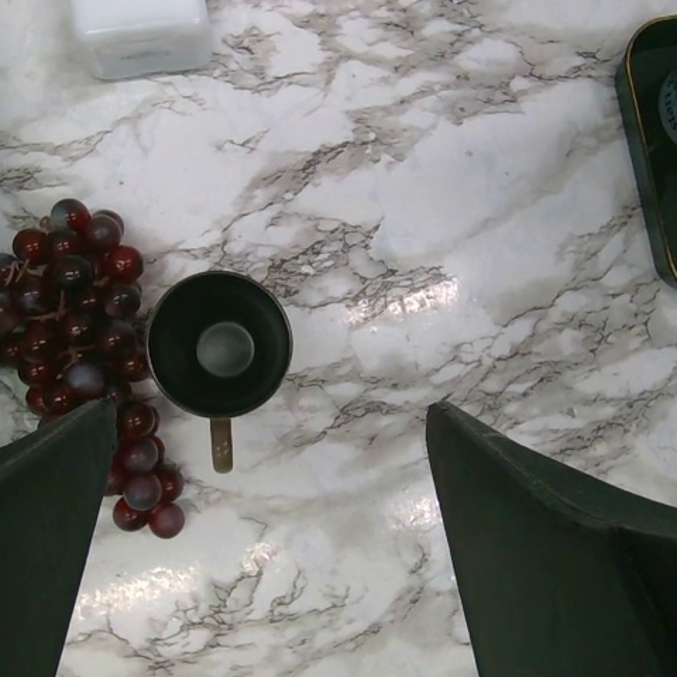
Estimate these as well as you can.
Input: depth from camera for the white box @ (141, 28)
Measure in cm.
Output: About 29.7cm.
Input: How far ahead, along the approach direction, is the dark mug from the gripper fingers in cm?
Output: About 13.0cm.
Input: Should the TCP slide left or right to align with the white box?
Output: Left.
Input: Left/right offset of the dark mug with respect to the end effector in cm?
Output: Left 3.7cm.
